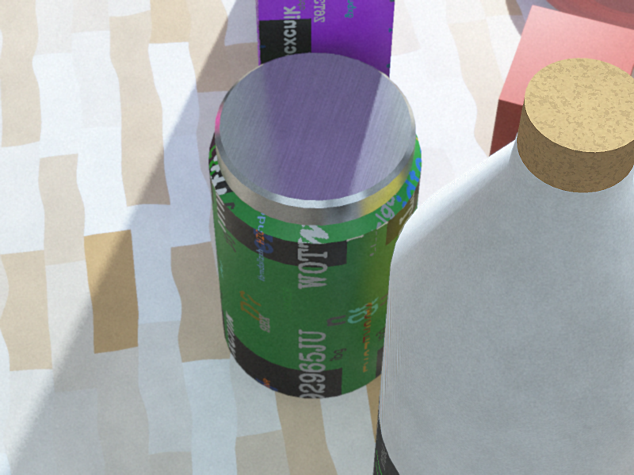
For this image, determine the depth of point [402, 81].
76.8 cm.
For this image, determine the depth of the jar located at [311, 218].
54.4 cm.
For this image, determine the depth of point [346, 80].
57.3 cm.
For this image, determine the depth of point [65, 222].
71.3 cm.
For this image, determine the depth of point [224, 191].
56.3 cm.
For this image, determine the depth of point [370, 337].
62.1 cm.
